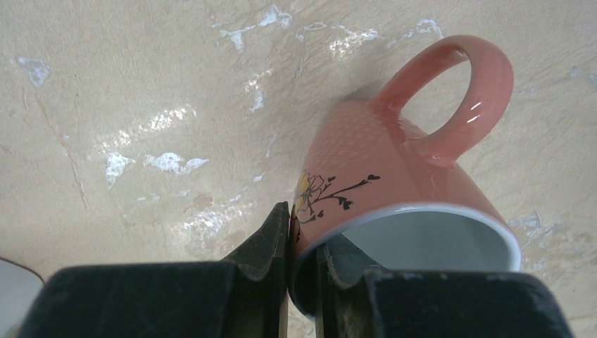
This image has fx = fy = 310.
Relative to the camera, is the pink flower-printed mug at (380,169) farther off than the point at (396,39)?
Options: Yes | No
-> No
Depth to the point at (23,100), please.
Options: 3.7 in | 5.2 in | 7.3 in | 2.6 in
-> 7.3 in
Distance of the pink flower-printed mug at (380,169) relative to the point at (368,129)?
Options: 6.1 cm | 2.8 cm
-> 2.8 cm
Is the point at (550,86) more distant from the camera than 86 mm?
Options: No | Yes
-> Yes
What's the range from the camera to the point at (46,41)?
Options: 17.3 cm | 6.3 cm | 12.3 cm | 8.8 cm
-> 17.3 cm
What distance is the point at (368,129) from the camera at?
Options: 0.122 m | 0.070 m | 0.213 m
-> 0.122 m
